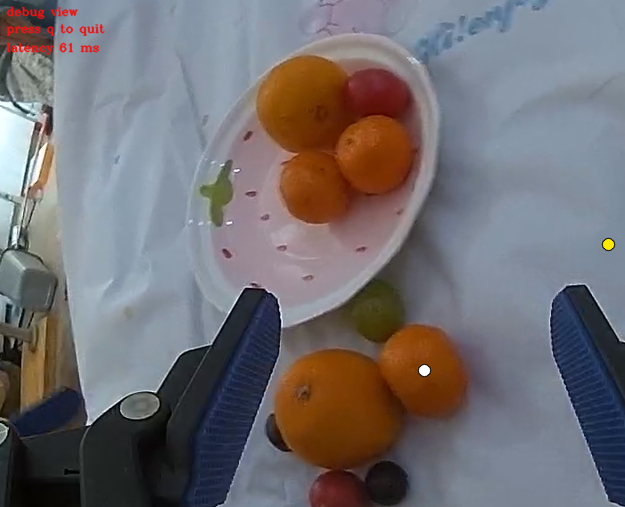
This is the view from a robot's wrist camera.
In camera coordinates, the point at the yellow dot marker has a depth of 211 mm.
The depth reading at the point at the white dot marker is 234 mm.
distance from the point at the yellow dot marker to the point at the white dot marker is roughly 97 mm
